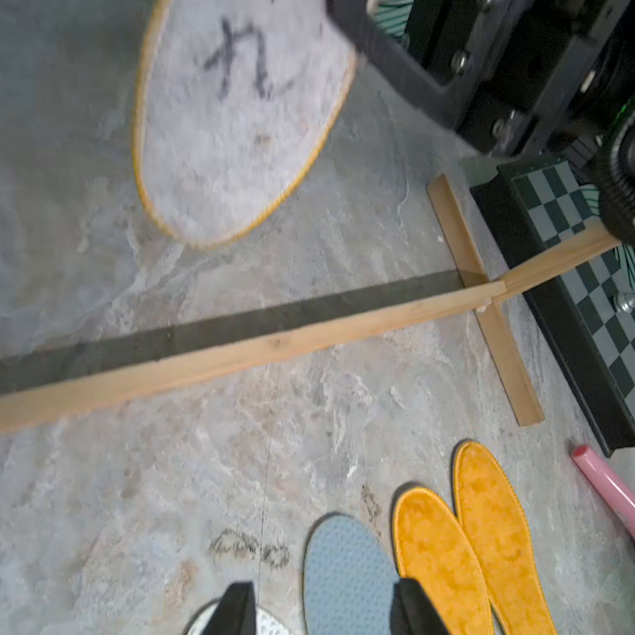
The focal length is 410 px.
<question>By how much should the gripper move forward to bring its tips level with the shoe insoles in centimeters?</question>
<answer>13</answer>
<question>how far to strafe and how far to raise or lower to aim at the shoe insoles
[centimeters] Use signs: + is left and down.</question>
<answer>3, -10</answer>
